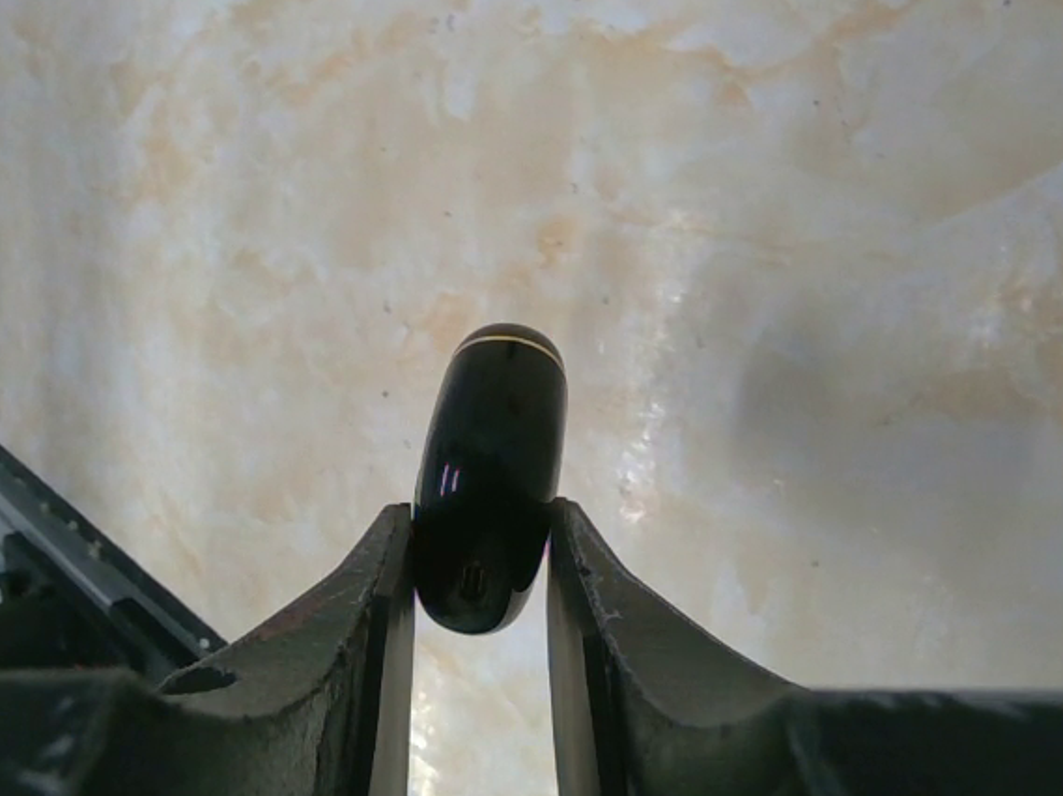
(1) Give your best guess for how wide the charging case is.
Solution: 2.1 centimetres.
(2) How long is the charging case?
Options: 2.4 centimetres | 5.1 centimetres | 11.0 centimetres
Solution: 5.1 centimetres
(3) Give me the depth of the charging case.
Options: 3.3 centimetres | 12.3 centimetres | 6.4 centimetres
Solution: 12.3 centimetres
